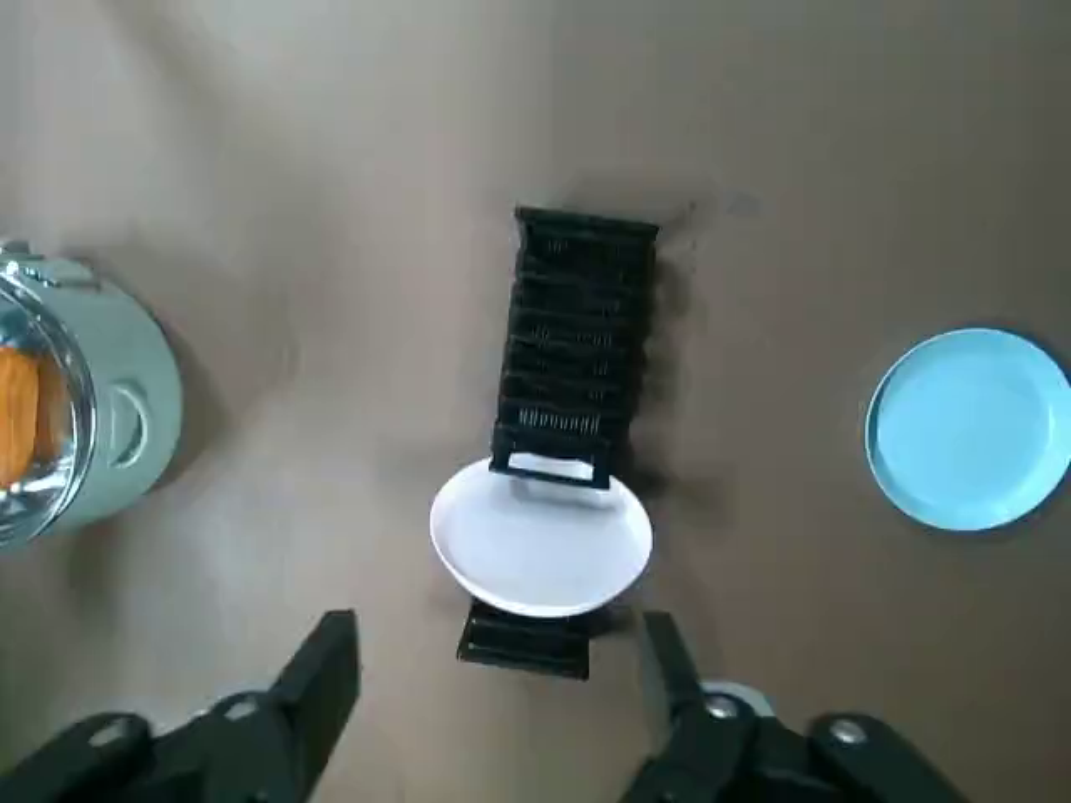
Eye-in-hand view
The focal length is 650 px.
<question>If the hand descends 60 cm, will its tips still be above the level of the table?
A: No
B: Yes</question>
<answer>A: No</answer>
